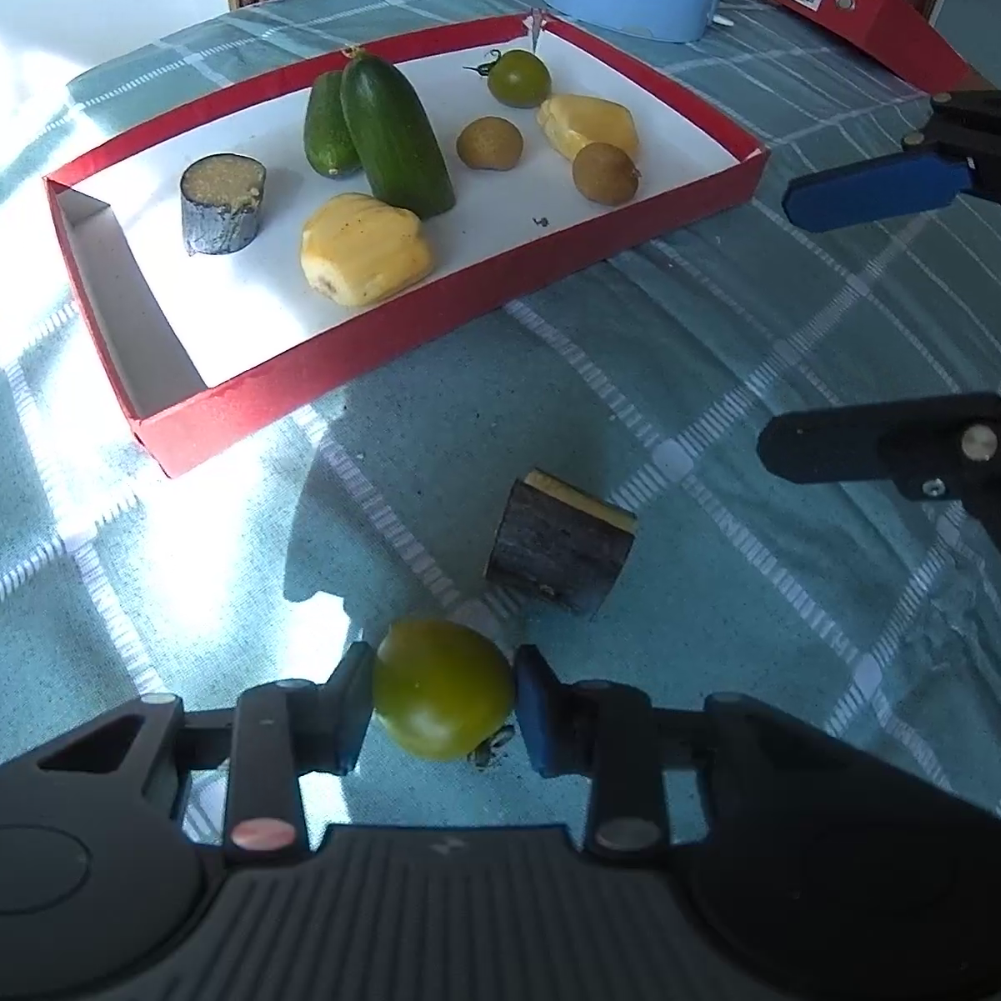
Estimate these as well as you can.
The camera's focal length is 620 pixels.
(1) What's the z-distance of the red tray from the camera (cm)?
Solution: Along the camera's viewing axis, the red tray is 20.1 centimeters out.
(2) The dark bark-skinned chunk — depth (cm)?
Solution: The camera is separated from the dark bark-skinned chunk by 15.7 centimeters.
(3) How wide is the dark bark-skinned chunk from the gripper's point of view (cm)?
Solution: In reality, the dark bark-skinned chunk is 3.4 centimeters wide.
